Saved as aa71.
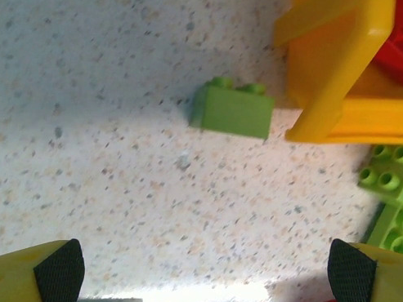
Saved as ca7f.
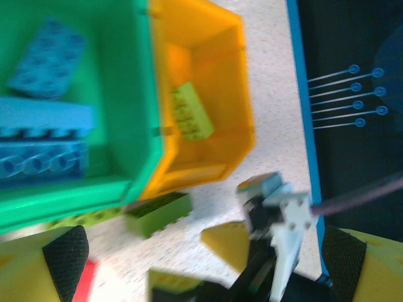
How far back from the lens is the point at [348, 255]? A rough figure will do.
0.08 m

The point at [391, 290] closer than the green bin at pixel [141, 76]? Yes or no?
Yes

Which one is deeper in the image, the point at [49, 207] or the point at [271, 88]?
The point at [271, 88]

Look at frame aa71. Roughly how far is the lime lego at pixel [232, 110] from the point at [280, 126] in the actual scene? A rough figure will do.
0.05 m

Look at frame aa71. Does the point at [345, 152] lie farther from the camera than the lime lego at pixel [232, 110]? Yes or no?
Yes

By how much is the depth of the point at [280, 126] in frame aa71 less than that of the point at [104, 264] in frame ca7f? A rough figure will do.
0.05 m

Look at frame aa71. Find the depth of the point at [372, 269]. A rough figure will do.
0.07 m

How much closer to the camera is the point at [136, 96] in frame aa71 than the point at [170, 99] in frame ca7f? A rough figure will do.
0.03 m

